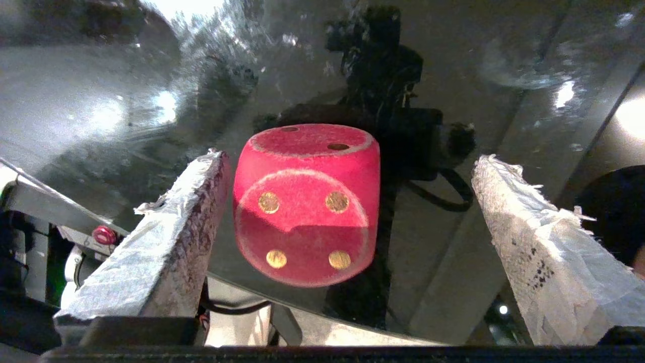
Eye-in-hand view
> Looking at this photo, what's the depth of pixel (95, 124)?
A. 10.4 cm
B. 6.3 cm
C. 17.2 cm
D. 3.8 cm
C. 17.2 cm
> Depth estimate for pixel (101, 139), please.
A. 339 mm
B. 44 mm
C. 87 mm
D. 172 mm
D. 172 mm
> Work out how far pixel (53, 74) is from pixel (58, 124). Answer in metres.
0.026 m
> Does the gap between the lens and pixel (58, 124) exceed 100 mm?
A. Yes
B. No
A. Yes
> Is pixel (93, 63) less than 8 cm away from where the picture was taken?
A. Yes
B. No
B. No
